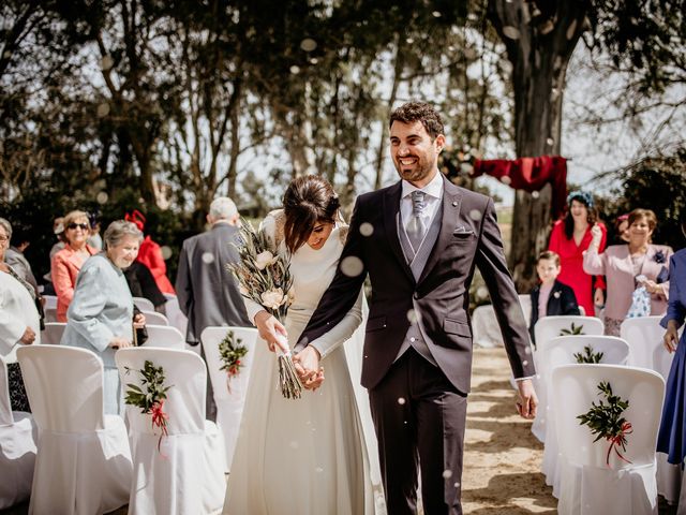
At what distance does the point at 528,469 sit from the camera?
467 centimetres

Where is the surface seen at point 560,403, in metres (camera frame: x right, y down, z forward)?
(1.08, 0.73, 3.33)

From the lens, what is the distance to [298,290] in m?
2.97

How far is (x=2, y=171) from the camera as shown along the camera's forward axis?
40.0ft

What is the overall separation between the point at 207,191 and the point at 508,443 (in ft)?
32.6

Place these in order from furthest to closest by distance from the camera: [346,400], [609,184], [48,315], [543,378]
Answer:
[609,184] > [48,315] > [543,378] > [346,400]

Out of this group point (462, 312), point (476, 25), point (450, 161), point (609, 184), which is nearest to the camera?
point (462, 312)

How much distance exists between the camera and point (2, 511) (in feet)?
12.3

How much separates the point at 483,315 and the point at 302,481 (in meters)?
7.90

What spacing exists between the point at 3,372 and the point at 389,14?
10802 mm

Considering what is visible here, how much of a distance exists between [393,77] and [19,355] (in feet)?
46.4

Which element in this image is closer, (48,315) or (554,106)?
(48,315)

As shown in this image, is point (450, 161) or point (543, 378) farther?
point (450, 161)

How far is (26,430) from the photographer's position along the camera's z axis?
3.96m

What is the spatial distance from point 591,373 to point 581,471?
0.53 meters

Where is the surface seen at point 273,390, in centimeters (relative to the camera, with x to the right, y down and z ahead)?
(-31, 59, 297)

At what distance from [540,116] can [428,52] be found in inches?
277

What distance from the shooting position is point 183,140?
13820mm

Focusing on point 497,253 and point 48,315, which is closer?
point 497,253

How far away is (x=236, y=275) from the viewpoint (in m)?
2.96

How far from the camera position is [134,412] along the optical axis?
3.56 metres

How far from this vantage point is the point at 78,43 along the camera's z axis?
1284 cm

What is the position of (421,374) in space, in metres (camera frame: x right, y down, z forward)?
(0.28, 0.42, 2.39)
